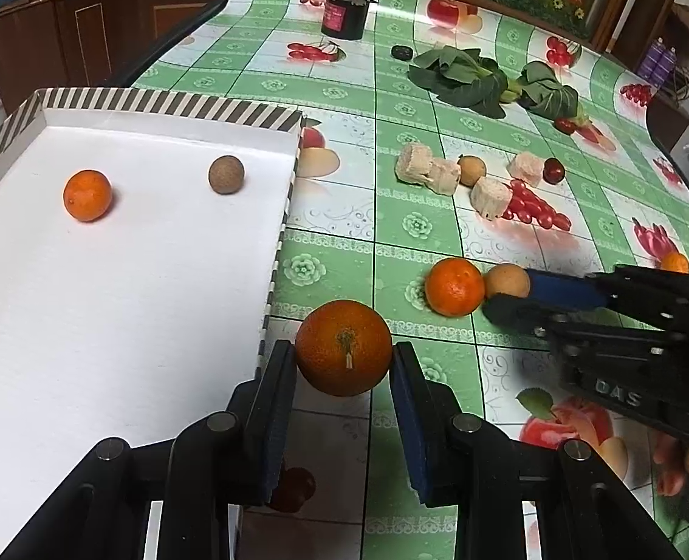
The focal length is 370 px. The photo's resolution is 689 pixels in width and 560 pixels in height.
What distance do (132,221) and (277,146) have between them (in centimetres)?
11.2

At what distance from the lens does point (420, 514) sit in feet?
0.46

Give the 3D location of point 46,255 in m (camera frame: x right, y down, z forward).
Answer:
(-0.171, -0.012, 0.165)

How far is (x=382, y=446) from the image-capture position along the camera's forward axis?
156 mm

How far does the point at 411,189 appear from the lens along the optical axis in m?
0.26

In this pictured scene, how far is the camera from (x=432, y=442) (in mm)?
76

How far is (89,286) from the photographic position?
6.46 inches

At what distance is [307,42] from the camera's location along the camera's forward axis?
0.39 meters

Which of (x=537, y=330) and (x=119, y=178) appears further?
(x=119, y=178)

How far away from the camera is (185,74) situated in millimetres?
310

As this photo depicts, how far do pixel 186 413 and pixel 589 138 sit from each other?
534mm

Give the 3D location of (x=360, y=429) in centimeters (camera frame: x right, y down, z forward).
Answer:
(0.7, 6.8, 15.9)

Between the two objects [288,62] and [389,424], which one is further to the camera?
[288,62]

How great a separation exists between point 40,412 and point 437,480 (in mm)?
170

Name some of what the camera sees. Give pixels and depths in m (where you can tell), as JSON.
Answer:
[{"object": "brown round fruit", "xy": [226, 175], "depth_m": 0.209}, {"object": "counter", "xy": [328, 257], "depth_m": 0.213}, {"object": "orange", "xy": [344, 348], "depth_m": 0.108}, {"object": "striped box", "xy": [279, 257]}]

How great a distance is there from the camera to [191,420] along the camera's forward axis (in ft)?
0.47

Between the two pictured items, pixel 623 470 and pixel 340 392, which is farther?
pixel 623 470

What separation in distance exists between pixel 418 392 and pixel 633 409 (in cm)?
9.4
